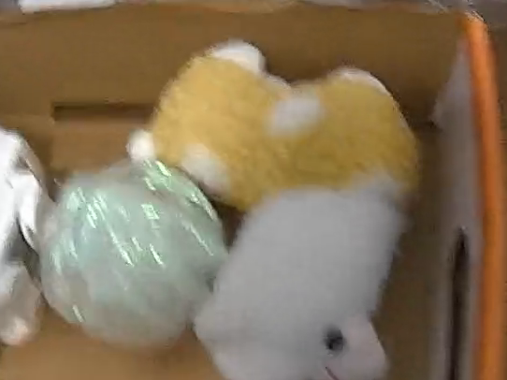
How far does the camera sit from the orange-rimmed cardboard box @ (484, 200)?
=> Estimated at 19.8 cm.
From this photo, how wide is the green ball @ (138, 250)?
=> Maybe 6.5 cm.
